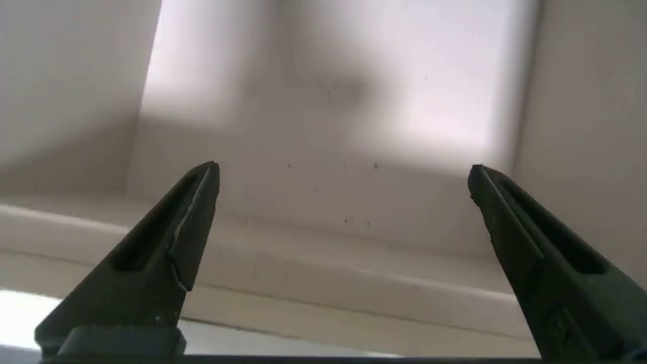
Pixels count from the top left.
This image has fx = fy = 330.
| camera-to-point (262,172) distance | 29.9 centimeters |
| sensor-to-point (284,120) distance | 29.4 centimeters |
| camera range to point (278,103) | 29.0 centimeters |
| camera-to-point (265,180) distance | 30.0 centimeters |
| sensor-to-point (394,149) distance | 29.5 centimeters |
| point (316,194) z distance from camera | 30.6 centimeters |
